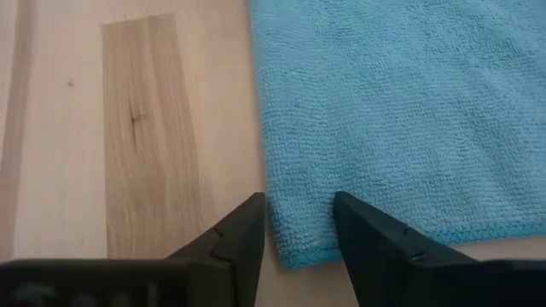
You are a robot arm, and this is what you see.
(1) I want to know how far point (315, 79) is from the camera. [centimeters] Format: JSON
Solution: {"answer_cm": 11.7}
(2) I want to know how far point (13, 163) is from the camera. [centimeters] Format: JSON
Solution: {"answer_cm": 10.6}
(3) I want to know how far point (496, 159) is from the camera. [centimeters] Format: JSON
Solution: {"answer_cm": 10.5}
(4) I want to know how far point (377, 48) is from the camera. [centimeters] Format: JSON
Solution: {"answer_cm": 12.2}
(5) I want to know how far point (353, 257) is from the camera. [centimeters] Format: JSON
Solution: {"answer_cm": 8.6}
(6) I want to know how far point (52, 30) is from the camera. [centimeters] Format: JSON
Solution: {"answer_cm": 12.7}
